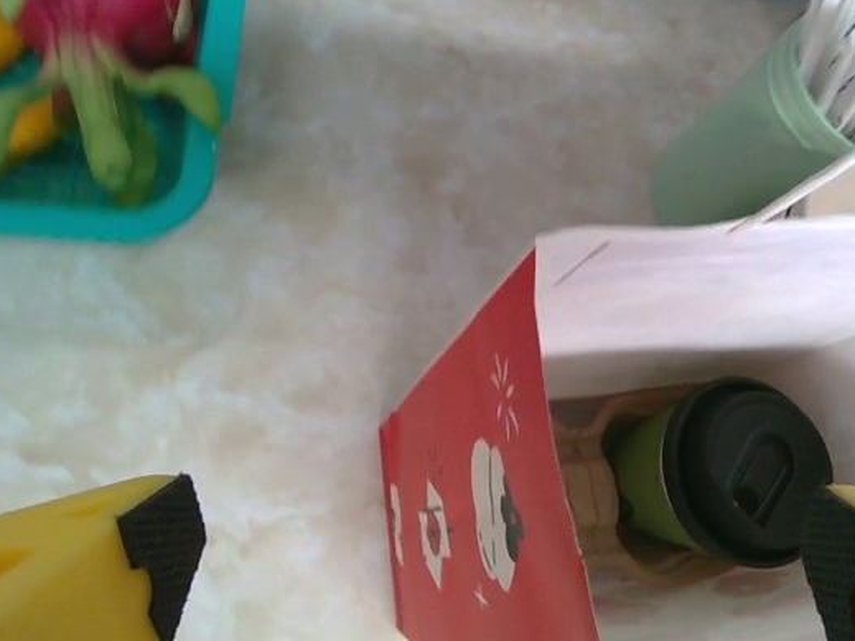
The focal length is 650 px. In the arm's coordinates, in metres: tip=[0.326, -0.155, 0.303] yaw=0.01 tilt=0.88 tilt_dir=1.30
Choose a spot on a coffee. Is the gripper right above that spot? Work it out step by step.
Coffee: pixel (724, 467)
Spot straight below the gripper: (328, 527)
Offset right in the image: about 0.161 m
Offset up in the image: about 0.027 m
Image right, in the arm's axes = (cos(yaw), sin(yaw)) = (cos(0.01), sin(0.01)) = (1.000, 0.010)
Image up, in the arm's axes = (-sin(yaw), cos(yaw)) = (-0.010, 1.000)
Move = offset right * image right + offset up * image up = 0.161 * (1.000, 0.010) + 0.027 * (-0.010, 1.000) = (0.161, 0.029) m
New position = tip + move = (0.326, -0.155) + (0.161, 0.029) = (0.487, -0.126) m
Distance to move = sqrt(0.161^2 + 0.029^2) = 0.164 m
Lined up (within 0.02 m)? 0.164 >= 0.02, so no
